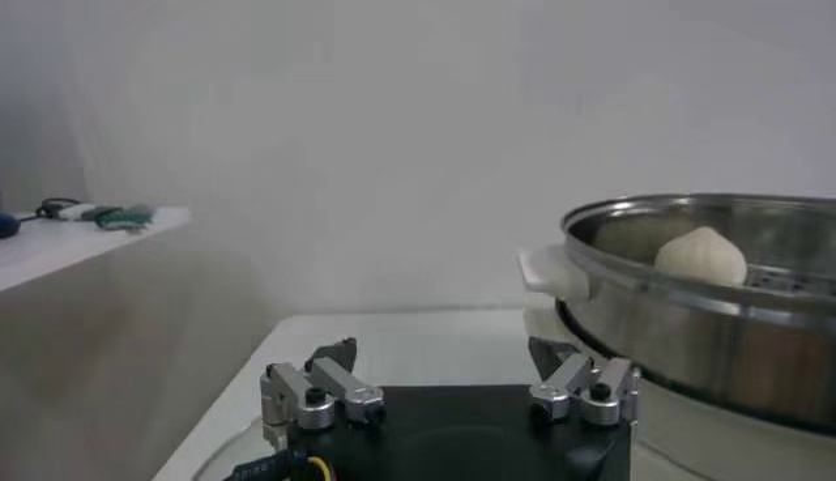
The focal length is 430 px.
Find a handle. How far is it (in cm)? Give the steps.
Position in the image: (553, 275)
Edge pixels: (521, 272), (584, 272)
Size in the image = 584 - 521 = 63 px
True size: about 4.6 cm
Depth = focal length * true size / size in the image = 430 * 4.6 / 63 = 31.4 cm
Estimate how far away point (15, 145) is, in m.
0.697
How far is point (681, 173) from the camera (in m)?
0.651
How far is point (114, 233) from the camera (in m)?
0.470
